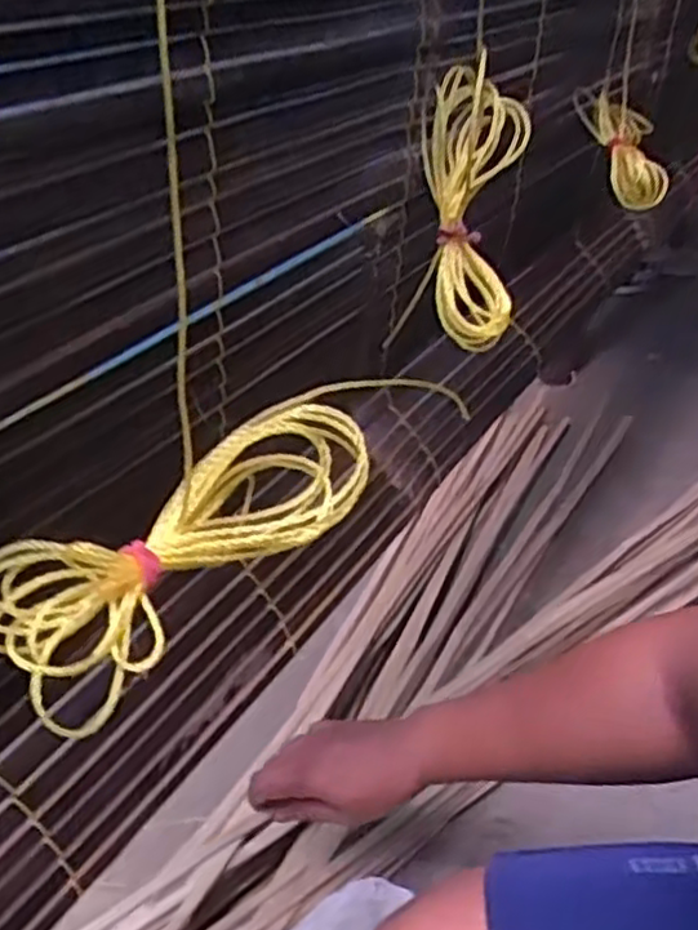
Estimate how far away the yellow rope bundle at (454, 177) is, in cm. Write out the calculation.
Opposite edges: (486, 48), (438, 315)
Actual size ≈ 8.7 cm
Size in the image = √((486 − 438)² + (315 − 48)²) = 271 px
Focal length ≈ 880 px
Depth = focal length × actual size ÷ size in the image = 880 × 8.7 ÷ 271 = 28.3 cm
